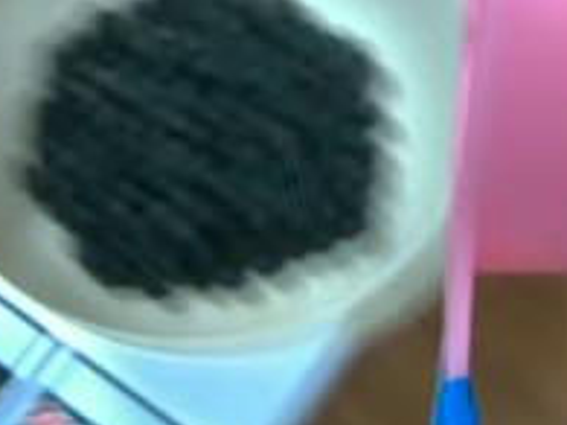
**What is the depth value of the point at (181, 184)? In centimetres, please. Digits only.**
31.4

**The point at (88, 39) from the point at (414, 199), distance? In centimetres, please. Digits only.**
12.3

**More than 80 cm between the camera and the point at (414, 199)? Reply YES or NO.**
NO.

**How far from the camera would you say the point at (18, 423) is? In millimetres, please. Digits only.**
330

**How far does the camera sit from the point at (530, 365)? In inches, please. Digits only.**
14.1

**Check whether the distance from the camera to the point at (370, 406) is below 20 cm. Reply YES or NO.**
NO.

